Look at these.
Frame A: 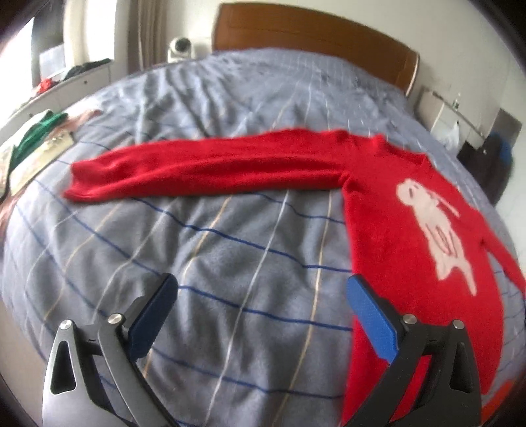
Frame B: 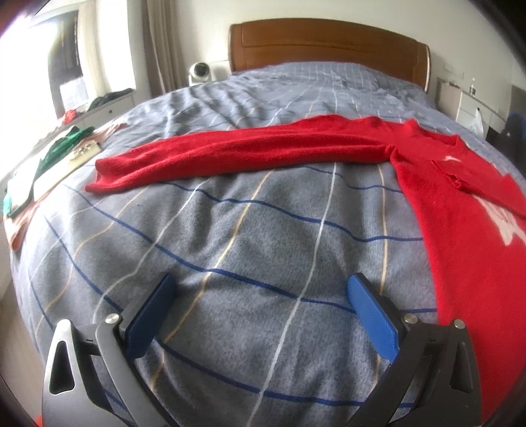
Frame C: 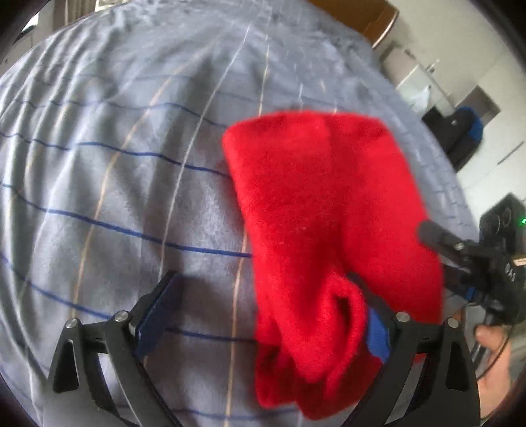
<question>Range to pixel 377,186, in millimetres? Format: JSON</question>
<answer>{"answer_mm": 134}</answer>
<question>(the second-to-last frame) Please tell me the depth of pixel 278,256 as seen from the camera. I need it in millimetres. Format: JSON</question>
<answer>{"answer_mm": 96}</answer>
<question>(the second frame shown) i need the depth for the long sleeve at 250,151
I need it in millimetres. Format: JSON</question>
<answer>{"answer_mm": 155}</answer>
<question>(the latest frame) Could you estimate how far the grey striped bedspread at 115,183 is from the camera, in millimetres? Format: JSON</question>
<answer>{"answer_mm": 92}</answer>
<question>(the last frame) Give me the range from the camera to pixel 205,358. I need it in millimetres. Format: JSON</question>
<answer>{"answer_mm": 77}</answer>
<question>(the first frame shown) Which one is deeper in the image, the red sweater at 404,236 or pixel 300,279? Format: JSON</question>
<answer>{"answer": "red sweater at 404,236"}</answer>
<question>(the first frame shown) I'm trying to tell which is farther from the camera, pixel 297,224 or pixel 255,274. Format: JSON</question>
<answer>{"answer": "pixel 297,224"}</answer>
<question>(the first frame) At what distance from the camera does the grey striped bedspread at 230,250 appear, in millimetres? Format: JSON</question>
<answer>{"answer_mm": 141}</answer>
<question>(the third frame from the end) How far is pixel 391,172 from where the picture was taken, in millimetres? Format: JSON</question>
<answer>{"answer_mm": 260}</answer>
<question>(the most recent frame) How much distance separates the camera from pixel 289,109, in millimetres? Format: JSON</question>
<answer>{"answer_mm": 179}</answer>
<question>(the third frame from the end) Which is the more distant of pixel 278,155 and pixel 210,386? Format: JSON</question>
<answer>{"answer": "pixel 278,155"}</answer>
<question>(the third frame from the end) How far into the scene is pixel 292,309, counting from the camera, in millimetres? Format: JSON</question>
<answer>{"answer_mm": 120}</answer>
